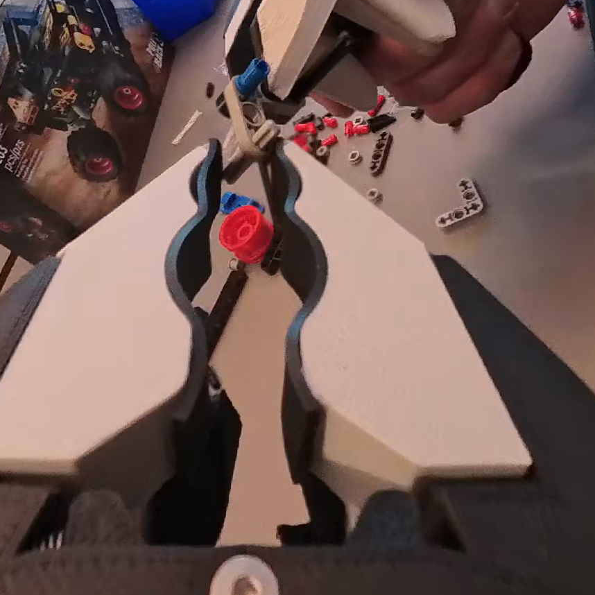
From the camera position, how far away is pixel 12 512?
0.061m

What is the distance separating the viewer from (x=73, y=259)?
91mm

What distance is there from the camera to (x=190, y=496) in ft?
0.897

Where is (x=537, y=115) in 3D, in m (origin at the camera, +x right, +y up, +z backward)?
(0.118, 0.094, -0.280)

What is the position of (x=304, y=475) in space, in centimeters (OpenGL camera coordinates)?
(0.0, -7.0, -24.6)

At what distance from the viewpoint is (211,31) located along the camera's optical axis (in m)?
0.528

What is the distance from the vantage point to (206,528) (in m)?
0.273

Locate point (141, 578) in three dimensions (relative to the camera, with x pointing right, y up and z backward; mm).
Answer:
(-15, -24, -54)

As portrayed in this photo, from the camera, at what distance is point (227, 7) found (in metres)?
0.533

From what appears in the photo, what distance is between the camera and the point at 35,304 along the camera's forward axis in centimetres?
8.3

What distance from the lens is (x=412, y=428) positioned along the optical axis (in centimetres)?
7.2

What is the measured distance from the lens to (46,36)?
0.397 metres
